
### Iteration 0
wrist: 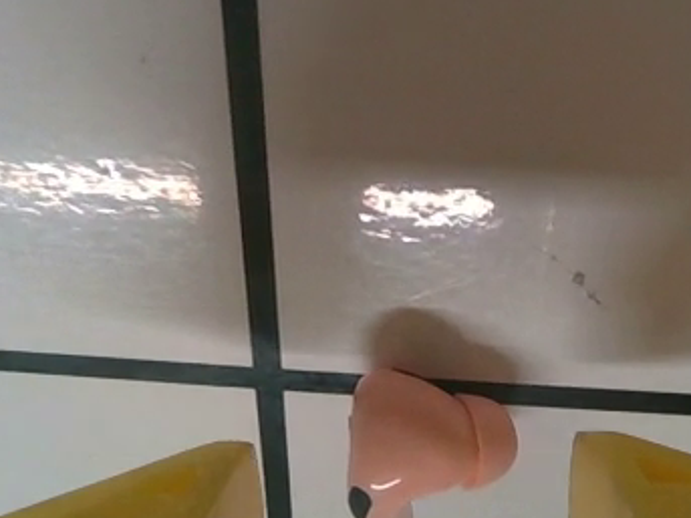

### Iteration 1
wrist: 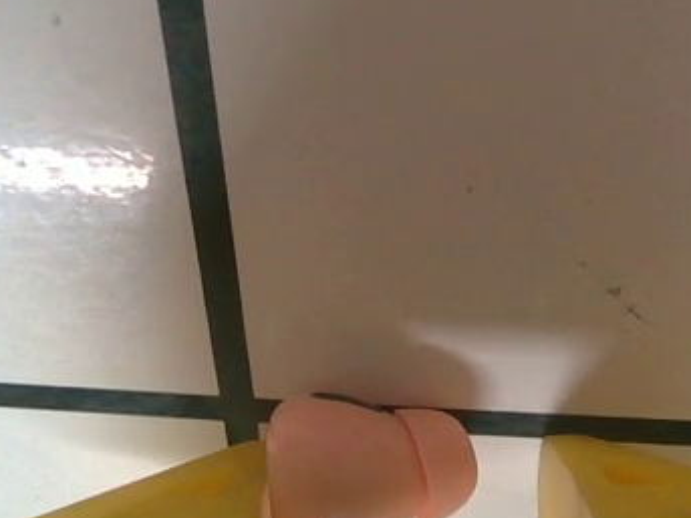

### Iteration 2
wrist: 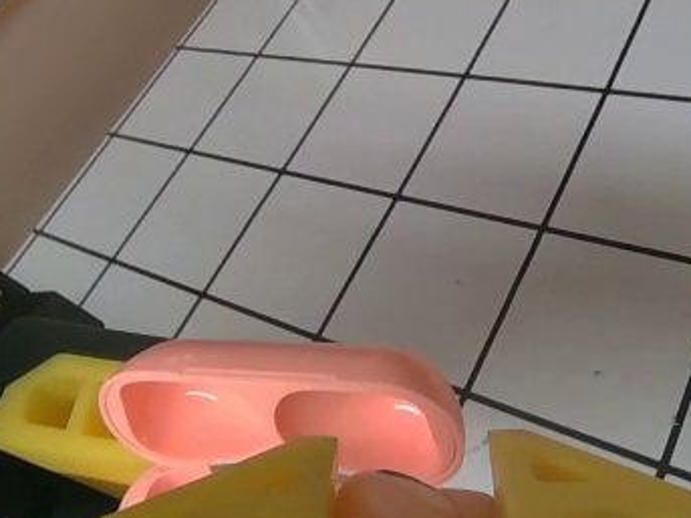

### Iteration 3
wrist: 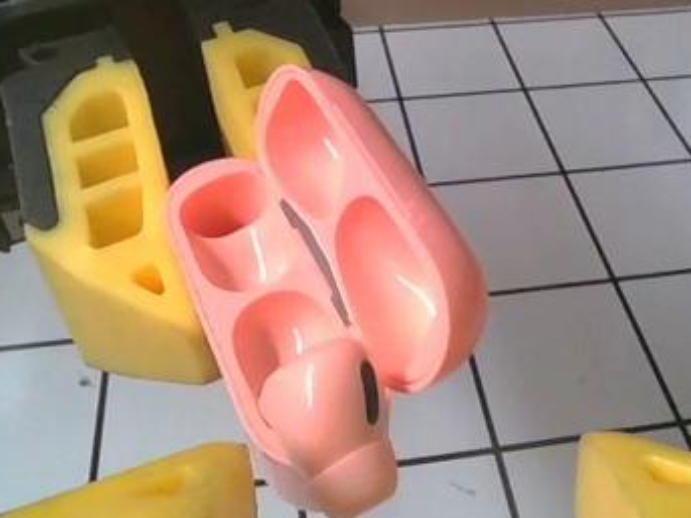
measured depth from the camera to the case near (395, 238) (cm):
11.3
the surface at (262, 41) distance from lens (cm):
16.7
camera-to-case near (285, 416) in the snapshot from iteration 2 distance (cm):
12.6
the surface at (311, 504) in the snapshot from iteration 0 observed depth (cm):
12.5
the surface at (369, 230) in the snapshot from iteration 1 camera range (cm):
7.6
